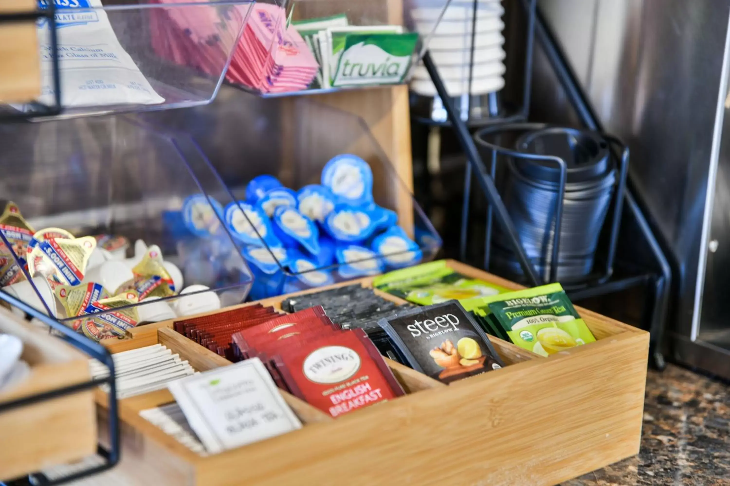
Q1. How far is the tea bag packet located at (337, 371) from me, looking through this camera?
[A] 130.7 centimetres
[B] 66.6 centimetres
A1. B

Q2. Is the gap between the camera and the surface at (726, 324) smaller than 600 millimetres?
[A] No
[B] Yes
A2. A

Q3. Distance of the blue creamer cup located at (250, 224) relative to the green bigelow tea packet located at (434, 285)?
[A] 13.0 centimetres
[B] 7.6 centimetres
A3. A

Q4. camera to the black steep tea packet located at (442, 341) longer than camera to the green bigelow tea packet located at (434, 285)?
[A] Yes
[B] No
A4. B

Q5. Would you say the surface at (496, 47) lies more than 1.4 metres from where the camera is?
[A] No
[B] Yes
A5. A

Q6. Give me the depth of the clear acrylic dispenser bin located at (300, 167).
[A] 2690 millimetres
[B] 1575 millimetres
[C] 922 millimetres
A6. C

